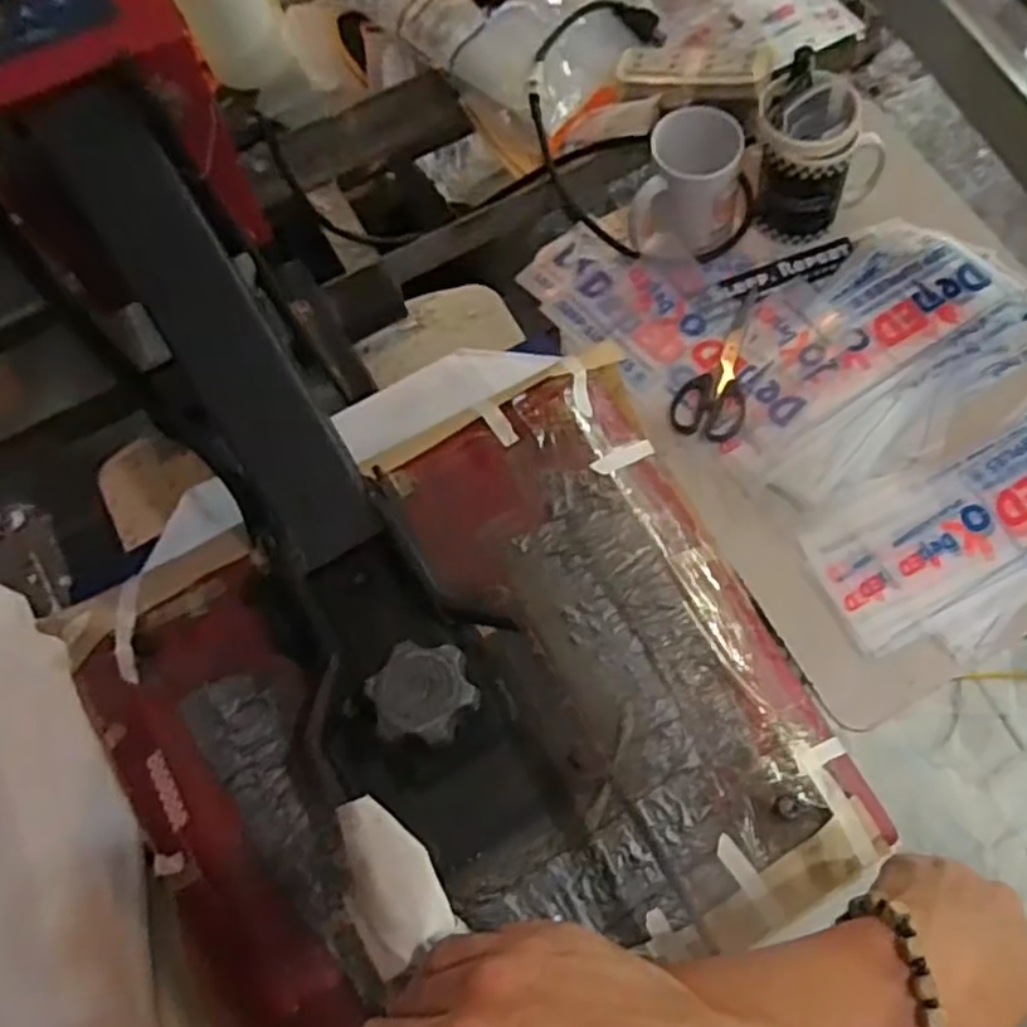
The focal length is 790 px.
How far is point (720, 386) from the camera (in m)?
0.724
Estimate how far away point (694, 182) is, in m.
0.684
